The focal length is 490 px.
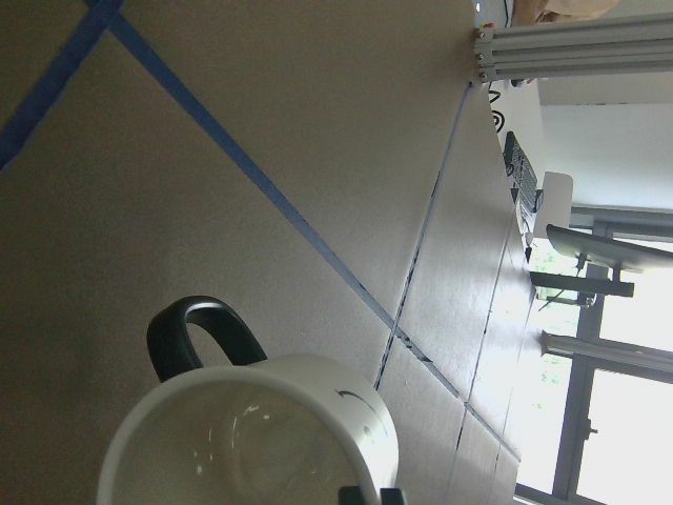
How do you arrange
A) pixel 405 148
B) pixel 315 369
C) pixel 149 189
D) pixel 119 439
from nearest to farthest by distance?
pixel 119 439 < pixel 315 369 < pixel 149 189 < pixel 405 148

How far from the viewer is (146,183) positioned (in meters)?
0.242

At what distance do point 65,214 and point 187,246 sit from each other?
70mm

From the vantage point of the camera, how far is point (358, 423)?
0.167 meters

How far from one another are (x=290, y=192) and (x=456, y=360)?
19.43 inches

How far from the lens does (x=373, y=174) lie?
1.448 feet

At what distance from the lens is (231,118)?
28.5 cm

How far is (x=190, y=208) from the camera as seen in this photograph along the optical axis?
268mm

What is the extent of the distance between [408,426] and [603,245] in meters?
0.796

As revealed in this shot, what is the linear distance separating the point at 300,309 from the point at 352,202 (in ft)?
0.351

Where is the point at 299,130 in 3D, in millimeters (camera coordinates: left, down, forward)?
(26, -86, 340)

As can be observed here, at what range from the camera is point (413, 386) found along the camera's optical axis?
1.958 ft

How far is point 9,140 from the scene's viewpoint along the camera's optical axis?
187 millimetres

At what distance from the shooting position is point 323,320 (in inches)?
15.75

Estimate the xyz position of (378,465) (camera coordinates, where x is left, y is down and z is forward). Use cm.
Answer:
(-1.4, 7.0, 16.2)

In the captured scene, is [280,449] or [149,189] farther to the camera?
[149,189]

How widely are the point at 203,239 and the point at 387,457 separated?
159 mm

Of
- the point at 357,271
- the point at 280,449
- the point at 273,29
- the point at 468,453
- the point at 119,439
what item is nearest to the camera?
the point at 119,439

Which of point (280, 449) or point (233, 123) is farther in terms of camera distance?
point (233, 123)

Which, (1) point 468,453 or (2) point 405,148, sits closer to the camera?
(2) point 405,148

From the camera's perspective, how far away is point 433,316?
2.051ft

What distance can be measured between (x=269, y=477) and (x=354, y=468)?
0.240 feet

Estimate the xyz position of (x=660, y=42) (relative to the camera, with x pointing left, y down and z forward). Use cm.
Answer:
(-35.5, -23.2, 53.0)
